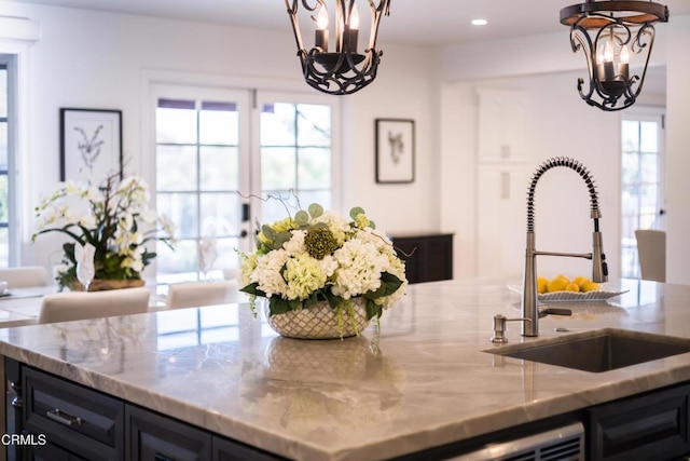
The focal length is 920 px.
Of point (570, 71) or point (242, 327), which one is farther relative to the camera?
point (570, 71)

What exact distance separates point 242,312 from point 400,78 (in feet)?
16.8

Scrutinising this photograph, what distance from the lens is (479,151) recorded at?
8305 millimetres

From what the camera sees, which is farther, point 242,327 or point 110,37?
point 110,37

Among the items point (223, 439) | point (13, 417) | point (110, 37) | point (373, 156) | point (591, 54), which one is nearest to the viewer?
point (223, 439)

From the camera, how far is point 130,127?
6.37 metres

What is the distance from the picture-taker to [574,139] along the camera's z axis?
869 centimetres

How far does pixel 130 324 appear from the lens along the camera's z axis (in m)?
2.79

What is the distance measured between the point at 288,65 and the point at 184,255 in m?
1.71

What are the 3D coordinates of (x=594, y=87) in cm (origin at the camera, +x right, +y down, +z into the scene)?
(92, -52, 337)

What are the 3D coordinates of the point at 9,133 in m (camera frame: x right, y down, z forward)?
(-2.20, -0.64, 6.03)

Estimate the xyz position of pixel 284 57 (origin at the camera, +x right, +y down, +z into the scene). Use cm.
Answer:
(-47, -134, 714)

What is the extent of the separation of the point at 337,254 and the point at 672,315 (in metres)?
1.25

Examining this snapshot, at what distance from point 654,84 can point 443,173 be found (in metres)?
2.31

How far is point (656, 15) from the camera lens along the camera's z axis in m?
2.98

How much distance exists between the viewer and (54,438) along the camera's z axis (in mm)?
2385

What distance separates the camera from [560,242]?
8.88 m

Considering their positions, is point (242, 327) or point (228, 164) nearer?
point (242, 327)

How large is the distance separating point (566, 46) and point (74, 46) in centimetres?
363

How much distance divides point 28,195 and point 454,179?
12.3 ft

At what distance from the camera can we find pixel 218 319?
2916 millimetres

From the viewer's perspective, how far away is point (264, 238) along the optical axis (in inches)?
97.1

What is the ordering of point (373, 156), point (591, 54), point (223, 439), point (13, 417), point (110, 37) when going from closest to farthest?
point (223, 439)
point (13, 417)
point (591, 54)
point (110, 37)
point (373, 156)
